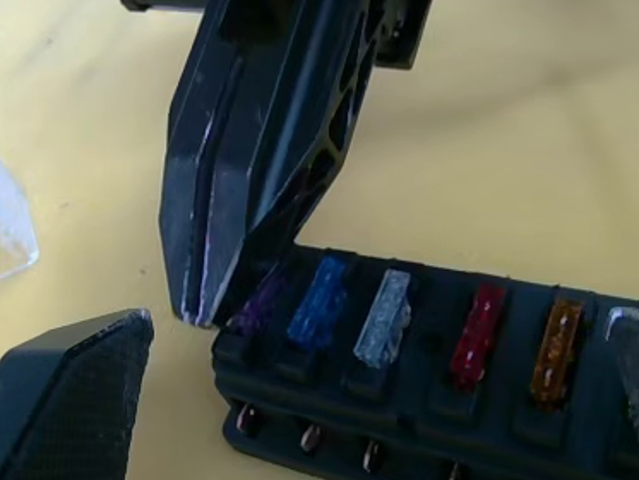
What distance is there between the fuse box at 453,396 and the surface at 533,93? Around 4.4 in.
What's the as-the-crow-flies distance from the surface at 60,213 to the surface at 555,462? I get 6.3 in.
How far from the camera would you say the fuse box at 453,396 is? 5.0 in, roughly.
